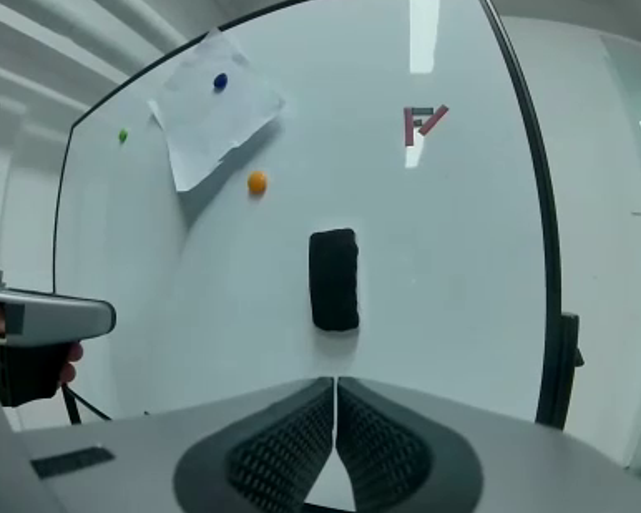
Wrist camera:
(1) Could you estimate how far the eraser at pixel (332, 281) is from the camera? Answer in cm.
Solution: 29
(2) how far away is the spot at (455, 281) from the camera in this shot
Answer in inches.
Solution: 10
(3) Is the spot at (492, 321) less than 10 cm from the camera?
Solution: no
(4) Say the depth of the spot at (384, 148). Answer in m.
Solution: 0.29
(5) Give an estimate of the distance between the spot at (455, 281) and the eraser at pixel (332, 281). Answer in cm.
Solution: 14
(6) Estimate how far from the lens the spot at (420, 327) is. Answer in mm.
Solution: 274
